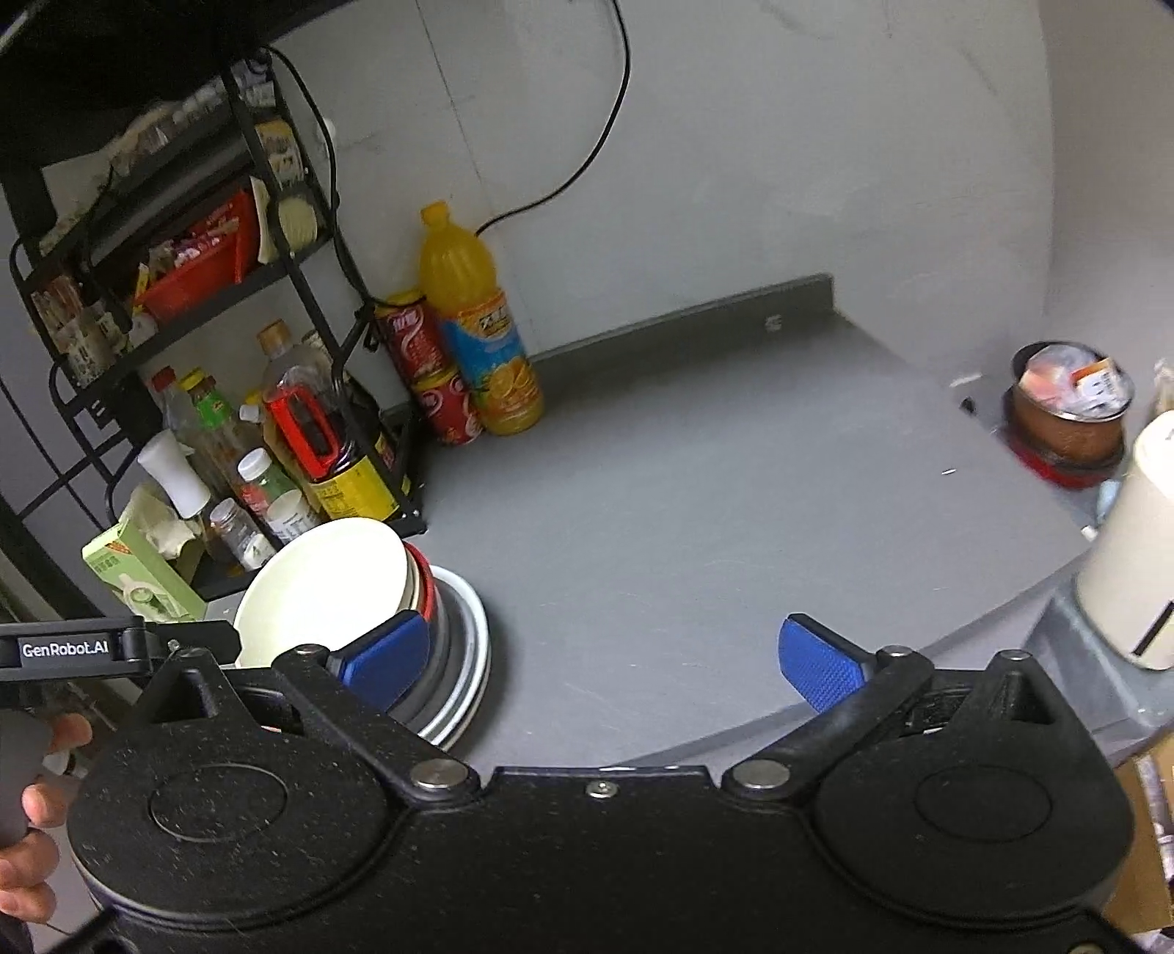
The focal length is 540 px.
Quick check: is the orange juice bottle @ x=458, y=276 less than 20 centimeters wide? Answer yes or no.

yes

What displacement of the orange juice bottle @ x=458, y=276, in camera-frame left/right, up/down and forward/back, would make it coincide with the white bowl @ x=332, y=584? Use cm. No need to be exact.

6 centimeters left, 29 centimeters down and 15 centimeters back

